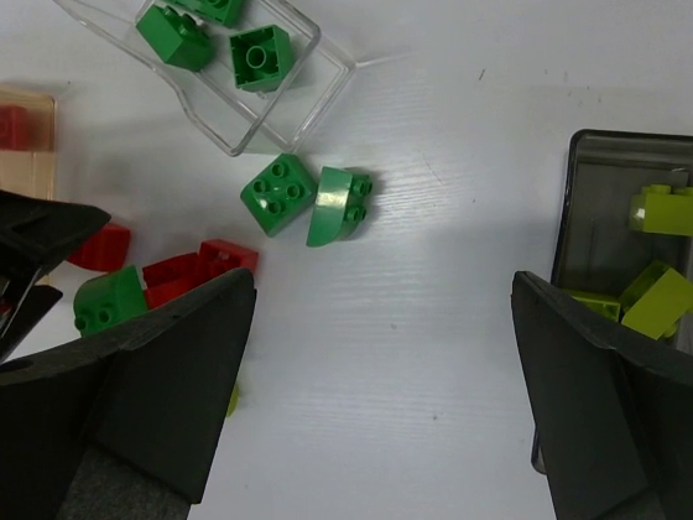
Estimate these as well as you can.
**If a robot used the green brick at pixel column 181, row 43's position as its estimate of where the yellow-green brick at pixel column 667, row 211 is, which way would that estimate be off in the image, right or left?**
left

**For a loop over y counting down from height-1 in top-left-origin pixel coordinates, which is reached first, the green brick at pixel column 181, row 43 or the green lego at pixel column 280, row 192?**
the green lego

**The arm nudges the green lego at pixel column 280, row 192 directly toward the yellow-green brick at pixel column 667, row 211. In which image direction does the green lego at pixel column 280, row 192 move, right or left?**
right

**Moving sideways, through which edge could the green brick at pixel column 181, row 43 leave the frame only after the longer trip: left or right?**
right

